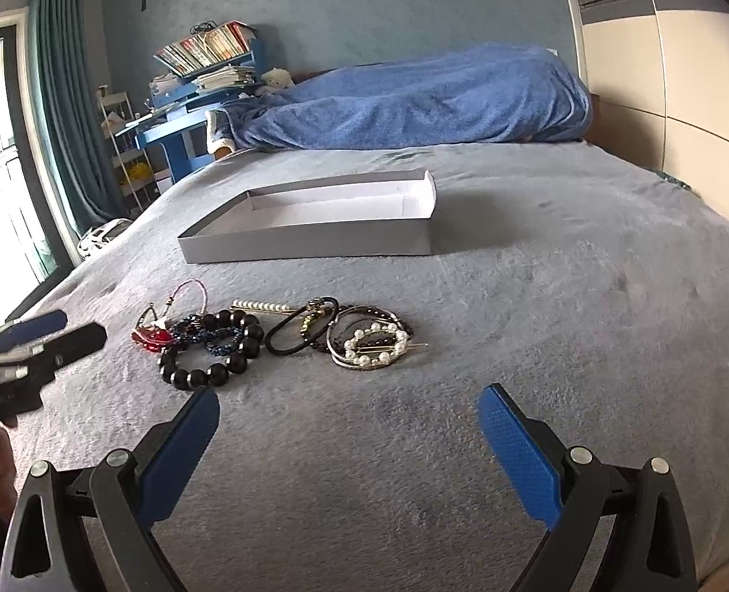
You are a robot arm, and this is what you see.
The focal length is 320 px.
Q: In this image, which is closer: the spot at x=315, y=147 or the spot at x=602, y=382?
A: the spot at x=602, y=382
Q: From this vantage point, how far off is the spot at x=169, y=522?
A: approximately 4.2 inches
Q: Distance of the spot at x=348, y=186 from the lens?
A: approximately 18.1 inches
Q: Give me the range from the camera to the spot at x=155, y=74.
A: approximately 57.0 inches
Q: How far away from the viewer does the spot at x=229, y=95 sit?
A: approximately 48.8 inches
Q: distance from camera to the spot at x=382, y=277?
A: approximately 10.9 inches
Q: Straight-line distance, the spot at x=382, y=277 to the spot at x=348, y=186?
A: approximately 9.4 inches
